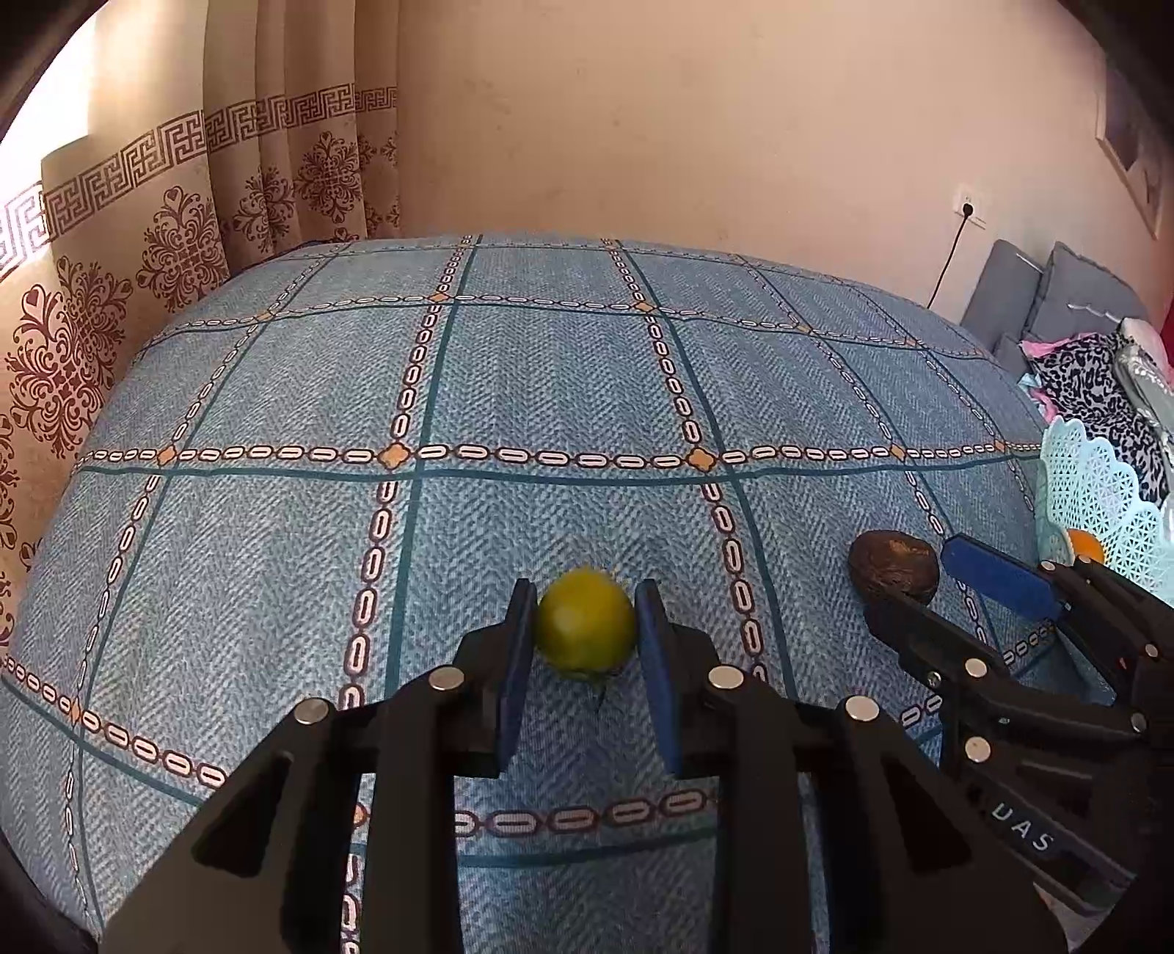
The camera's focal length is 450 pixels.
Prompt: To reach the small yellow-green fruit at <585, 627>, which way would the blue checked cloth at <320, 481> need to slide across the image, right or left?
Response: Right.

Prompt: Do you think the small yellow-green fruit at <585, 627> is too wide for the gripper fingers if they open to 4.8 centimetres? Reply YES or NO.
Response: NO.

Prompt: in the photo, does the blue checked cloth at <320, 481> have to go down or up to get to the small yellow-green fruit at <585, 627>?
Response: Down.

